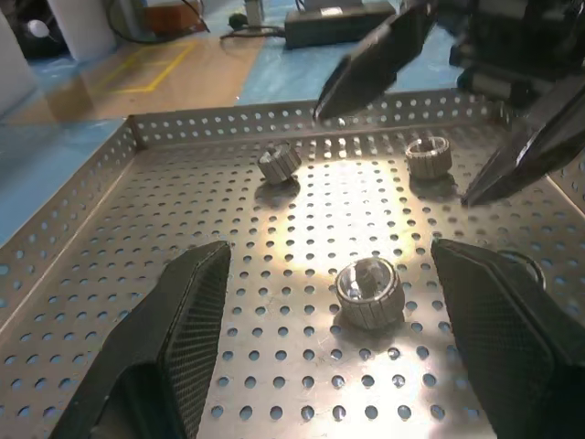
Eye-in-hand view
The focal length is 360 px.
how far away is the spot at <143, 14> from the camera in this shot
Roughly 87.3 cm from the viewpoint.
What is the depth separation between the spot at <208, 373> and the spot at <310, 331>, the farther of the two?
Around 12.2 cm deeper.
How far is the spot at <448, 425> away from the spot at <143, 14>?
Estimated: 103.6 cm.
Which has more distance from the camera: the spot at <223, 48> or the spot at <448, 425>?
That would be the spot at <223, 48>.
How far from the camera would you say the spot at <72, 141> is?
I'd say 44.2 cm.
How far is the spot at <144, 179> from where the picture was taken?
Roughly 35.0 cm.
